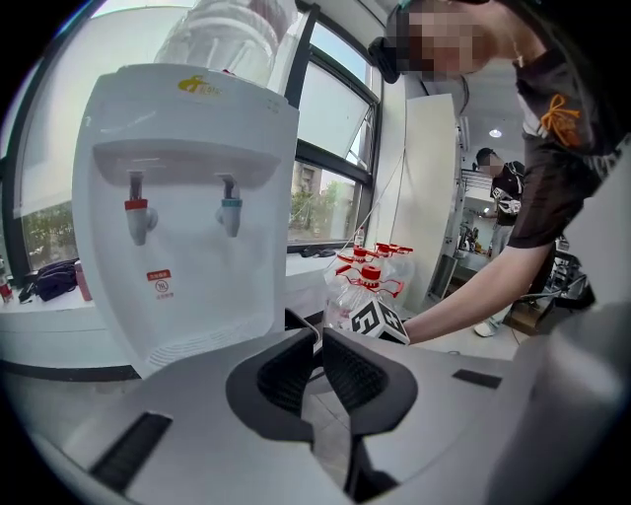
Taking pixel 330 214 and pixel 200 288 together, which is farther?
pixel 330 214

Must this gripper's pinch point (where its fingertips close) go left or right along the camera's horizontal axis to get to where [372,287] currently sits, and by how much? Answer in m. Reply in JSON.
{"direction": "right", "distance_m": 0.164}

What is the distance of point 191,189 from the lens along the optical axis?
143 millimetres

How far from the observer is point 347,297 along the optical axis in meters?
0.47

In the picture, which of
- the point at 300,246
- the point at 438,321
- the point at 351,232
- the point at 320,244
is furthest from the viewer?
the point at 351,232

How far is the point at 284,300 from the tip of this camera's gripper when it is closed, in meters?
0.22

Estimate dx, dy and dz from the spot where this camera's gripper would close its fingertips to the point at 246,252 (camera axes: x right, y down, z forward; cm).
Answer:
(-12.5, -5.9, 11.8)

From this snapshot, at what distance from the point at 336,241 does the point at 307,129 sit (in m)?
0.88

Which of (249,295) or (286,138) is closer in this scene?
(286,138)

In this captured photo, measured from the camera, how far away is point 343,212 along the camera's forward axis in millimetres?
1338

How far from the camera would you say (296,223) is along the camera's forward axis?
3.422 ft

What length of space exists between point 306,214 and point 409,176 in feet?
3.05

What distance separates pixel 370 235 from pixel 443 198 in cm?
72.5

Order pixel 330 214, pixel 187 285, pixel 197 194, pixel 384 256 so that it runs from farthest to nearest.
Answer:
pixel 330 214, pixel 384 256, pixel 187 285, pixel 197 194

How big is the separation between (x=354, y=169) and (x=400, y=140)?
0.53m

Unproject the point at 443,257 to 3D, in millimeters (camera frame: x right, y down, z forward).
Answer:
(1193, 21, 1208)

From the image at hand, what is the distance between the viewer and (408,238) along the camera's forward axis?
1.15m

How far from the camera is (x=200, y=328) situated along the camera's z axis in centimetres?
20.1

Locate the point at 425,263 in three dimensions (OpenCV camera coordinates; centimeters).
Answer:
(84.7, 6.5, 105.4)

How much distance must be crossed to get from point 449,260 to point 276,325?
1571mm

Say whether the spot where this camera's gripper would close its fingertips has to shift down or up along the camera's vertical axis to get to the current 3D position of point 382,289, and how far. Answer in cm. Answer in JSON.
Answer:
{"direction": "down", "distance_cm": 6.0}

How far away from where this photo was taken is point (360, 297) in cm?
45.1

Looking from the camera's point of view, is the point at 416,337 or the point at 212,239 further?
the point at 416,337

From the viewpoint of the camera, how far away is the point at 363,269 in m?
0.48

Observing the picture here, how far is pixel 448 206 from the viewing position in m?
0.87

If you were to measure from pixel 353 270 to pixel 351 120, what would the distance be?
1286mm

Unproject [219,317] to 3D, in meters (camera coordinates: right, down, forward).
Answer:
(-0.175, 0.107, 0.222)
